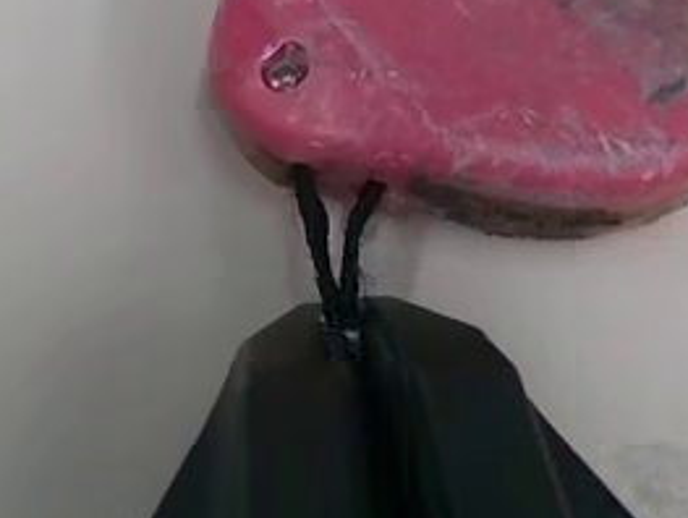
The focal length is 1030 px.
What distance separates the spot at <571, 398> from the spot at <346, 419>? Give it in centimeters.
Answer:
3.5 cm
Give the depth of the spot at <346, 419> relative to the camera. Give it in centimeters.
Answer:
7.5 cm
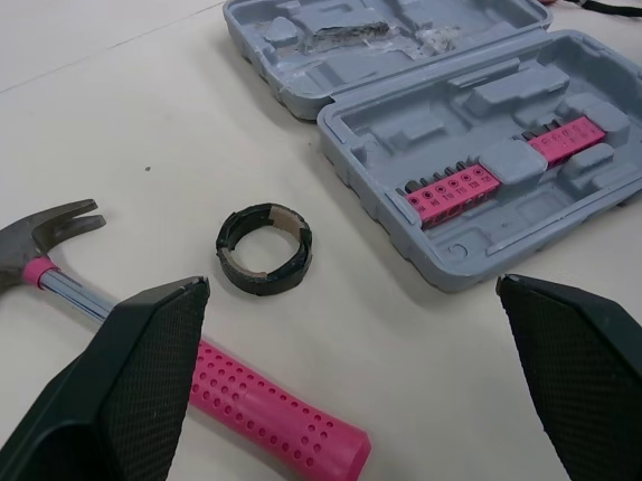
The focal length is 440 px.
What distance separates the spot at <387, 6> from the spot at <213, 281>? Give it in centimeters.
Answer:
25.6 cm
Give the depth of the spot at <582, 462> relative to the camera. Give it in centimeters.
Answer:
7.2 cm
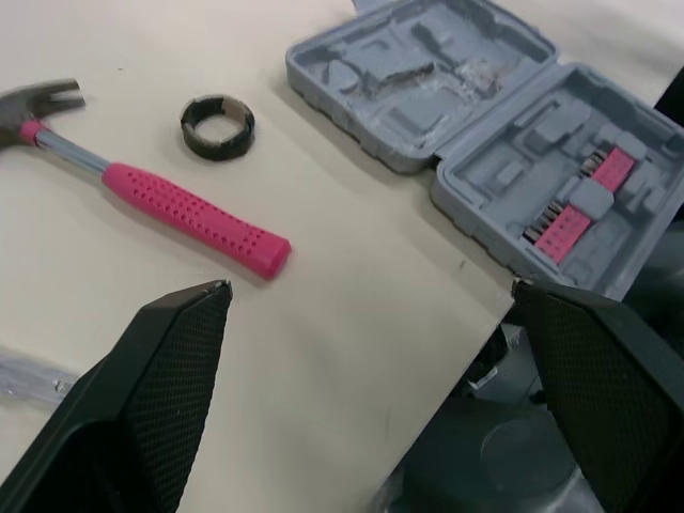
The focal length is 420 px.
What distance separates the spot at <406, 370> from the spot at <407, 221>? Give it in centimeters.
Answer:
8.5 cm
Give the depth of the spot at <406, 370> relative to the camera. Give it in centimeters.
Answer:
19.7 cm
